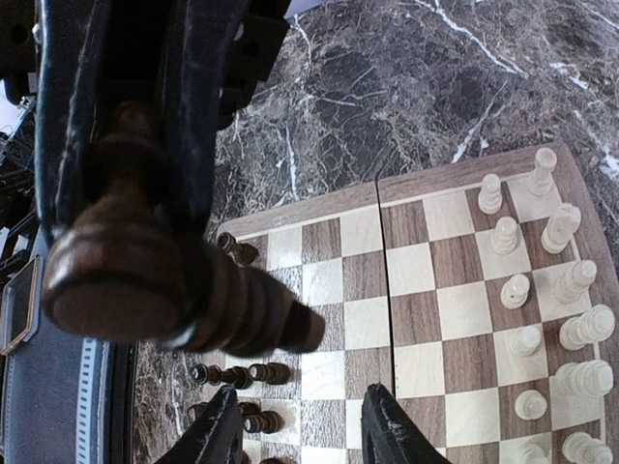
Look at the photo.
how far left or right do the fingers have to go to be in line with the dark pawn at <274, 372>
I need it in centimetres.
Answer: Best guess: 1.7 centimetres left.
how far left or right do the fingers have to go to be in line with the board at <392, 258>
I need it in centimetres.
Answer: Best guess: 5.7 centimetres right.
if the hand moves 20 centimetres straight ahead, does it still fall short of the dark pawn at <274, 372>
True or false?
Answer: false
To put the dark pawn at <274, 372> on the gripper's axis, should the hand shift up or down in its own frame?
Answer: It's down in the gripper's frame.
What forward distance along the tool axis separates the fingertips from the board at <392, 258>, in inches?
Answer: Approx. 4.5 inches.
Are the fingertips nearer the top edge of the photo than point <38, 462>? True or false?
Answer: True.
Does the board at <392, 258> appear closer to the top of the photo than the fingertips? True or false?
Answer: True.
